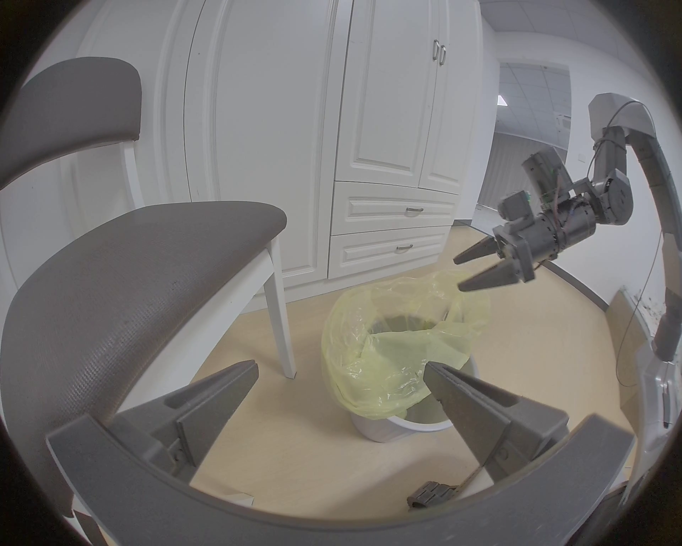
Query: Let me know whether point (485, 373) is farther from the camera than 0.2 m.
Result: Yes
